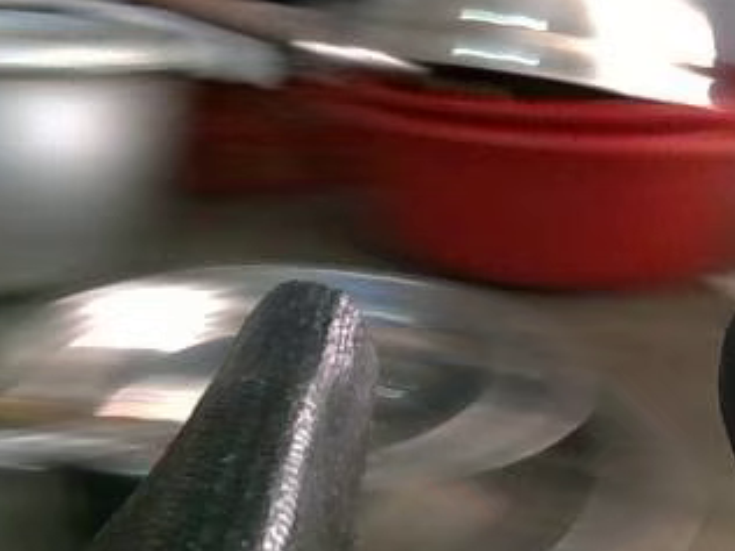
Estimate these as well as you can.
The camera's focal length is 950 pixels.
**Question:** Please report the distance between the lens and the bowl at 501,538. (in cm)
**Answer:** 26.5 cm.

**Question:** The spot at 436,380 is how far from the camera? (in cm)
**Answer:** 31.6 cm.

**Question:** Estimate the distance that separates the spot at 226,419 and the bowl at 501,538. (in cm)
**Answer:** 20.8 cm.

**Question:** How much is the distance from the spot at 126,296 to the spot at 343,408? (in cm)
**Answer:** 24.6 cm.

**Question:** As seen in the photo, which lies farther from the camera: the spot at 70,119 or the spot at 126,296?
**Answer:** The spot at 70,119.

**Question:** The spot at 343,408 is how far from the camera? (in cm)
**Answer:** 8.2 cm.

